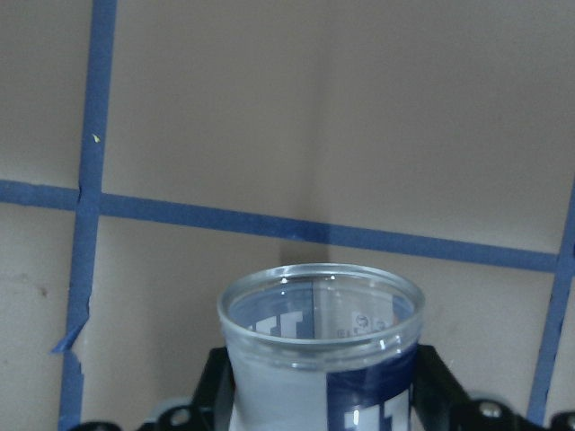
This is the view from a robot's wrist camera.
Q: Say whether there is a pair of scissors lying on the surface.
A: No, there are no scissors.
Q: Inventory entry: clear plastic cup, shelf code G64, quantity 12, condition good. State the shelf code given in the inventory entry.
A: The shelf code is G64.
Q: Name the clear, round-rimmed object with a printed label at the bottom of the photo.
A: A clear plastic container
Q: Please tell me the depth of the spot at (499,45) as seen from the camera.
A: 19.7 cm
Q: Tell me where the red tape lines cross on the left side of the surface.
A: The tape there is blue, not red.
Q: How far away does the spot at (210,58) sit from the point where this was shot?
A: 18.5 cm
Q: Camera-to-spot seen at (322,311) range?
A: 18.1 cm
